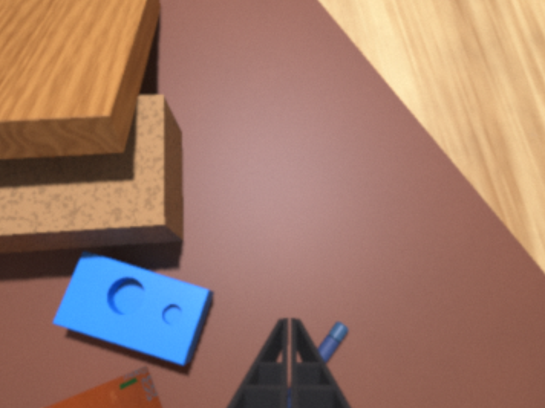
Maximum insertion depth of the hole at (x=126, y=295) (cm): 1.0
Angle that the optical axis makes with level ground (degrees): 76
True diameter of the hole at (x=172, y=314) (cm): 0.9
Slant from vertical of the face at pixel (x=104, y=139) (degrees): 28
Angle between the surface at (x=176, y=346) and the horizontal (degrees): 0
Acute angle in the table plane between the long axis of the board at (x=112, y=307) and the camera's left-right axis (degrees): 17
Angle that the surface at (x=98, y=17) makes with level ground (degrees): 28
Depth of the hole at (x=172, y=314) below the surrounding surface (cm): 0.5
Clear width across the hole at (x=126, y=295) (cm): 1.8
